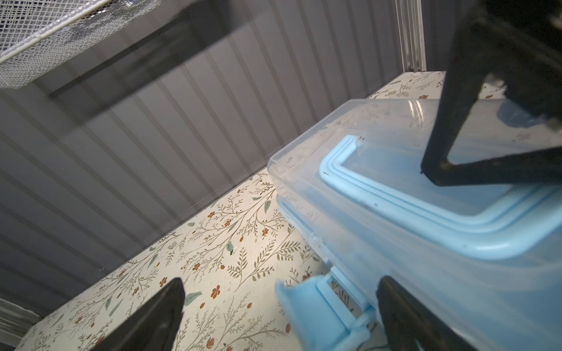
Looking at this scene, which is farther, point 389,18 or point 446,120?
point 389,18

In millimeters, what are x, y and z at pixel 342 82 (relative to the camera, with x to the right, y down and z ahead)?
(163, -233, 530)

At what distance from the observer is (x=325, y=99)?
53.4cm

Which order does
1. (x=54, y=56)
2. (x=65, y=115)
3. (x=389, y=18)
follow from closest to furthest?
(x=54, y=56) → (x=65, y=115) → (x=389, y=18)

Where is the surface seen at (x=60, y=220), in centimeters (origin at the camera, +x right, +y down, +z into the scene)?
(-49.8, 9.4, 44.3)

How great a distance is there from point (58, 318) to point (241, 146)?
1.780 feet

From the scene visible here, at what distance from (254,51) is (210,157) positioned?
251mm

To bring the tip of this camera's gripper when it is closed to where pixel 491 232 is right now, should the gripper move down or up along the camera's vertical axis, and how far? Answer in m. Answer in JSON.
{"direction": "up", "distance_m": 0.028}

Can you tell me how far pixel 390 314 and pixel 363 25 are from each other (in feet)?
1.954

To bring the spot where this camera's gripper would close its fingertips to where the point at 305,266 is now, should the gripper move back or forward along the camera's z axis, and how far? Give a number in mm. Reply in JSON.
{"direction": "forward", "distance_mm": 159}

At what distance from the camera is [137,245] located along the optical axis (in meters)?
0.523

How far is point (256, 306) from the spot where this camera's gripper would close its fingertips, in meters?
0.182

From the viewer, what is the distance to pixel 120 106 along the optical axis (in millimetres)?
400

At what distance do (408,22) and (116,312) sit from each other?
2.902 feet

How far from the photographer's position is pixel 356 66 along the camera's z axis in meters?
0.526

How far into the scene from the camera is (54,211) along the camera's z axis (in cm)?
43.2

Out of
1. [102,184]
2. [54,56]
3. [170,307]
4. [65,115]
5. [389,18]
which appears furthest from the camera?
[389,18]

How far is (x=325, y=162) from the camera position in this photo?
0.158m

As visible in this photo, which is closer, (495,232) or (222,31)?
(495,232)

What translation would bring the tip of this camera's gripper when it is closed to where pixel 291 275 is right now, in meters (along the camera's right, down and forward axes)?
(0.014, 0.068, 0.158)

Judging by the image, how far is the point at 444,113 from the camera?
90mm

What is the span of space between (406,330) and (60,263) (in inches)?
28.57

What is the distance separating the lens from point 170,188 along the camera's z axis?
49.4 cm

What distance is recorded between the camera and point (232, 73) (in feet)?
1.446

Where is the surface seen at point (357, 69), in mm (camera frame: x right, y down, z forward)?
(205, -267, 529)

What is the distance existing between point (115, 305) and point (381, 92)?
28.52 inches
